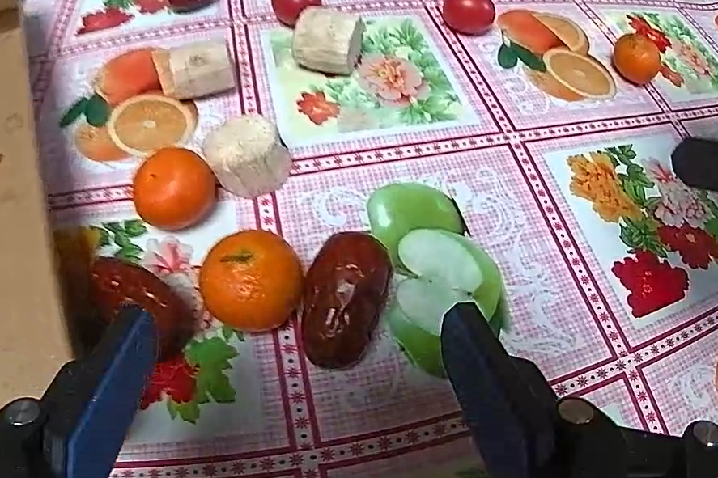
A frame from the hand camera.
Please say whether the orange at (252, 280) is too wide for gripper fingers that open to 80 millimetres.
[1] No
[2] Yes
1
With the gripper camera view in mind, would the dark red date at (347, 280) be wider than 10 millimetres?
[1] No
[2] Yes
2
